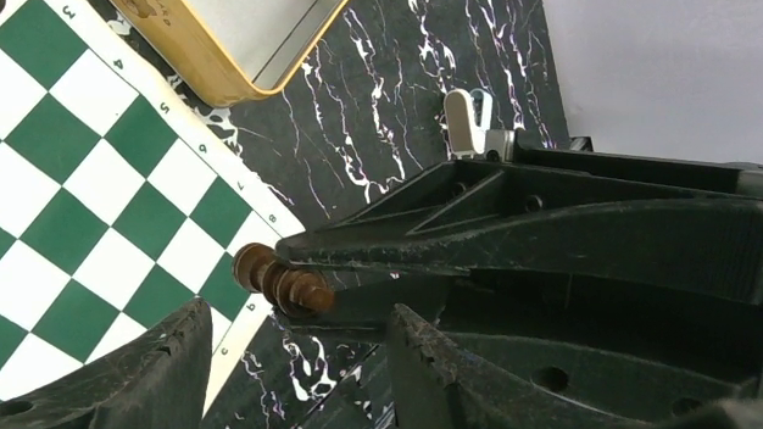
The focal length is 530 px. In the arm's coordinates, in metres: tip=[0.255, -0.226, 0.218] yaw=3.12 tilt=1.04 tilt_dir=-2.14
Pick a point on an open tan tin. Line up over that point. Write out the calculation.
Open tan tin: at (200, 66)
Going straight down, the gripper lands at: (284, 307)
Offset right in the image ≈ 0.069 m (as if seen from straight overhead; perspective puts the point's pixel left of the landing spot)
Offset up in the image ≈ 0.118 m
Image right, in the arm's axes = (cos(yaw), sin(yaw)) = (cos(3.12), sin(3.12)) = (-1.000, 0.022)
Image up, in the arm's axes = (-sin(yaw), cos(yaw)) = (-0.022, -1.000)
Move = offset right · image right + offset up · image up = 0.069 · (-1.000, 0.022) + 0.118 · (-0.022, -1.000) = (-0.072, -0.116) m
New position = tip + move = (0.255, -0.226) + (-0.072, -0.116) = (0.183, -0.342) m
Distance to move = √((-0.072)² + (-0.116)²) = 0.137 m
Lined up before the move (within 0.02 m)? 0.137 ≥ 0.02, so no
